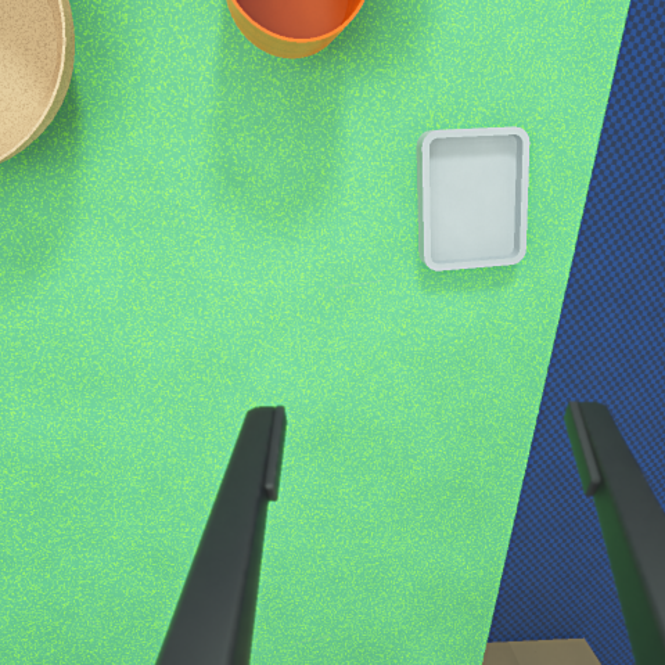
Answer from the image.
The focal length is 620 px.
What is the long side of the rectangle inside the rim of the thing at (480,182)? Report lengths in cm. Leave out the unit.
8.0
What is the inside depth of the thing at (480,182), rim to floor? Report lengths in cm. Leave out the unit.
1.0
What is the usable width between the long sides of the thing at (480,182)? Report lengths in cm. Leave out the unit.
6.2
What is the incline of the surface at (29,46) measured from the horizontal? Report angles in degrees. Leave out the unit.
0
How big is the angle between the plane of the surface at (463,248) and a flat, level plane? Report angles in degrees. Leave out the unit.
0
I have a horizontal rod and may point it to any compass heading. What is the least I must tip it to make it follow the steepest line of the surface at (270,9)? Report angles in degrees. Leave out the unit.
0
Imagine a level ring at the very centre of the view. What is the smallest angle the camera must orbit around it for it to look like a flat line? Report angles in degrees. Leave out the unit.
71
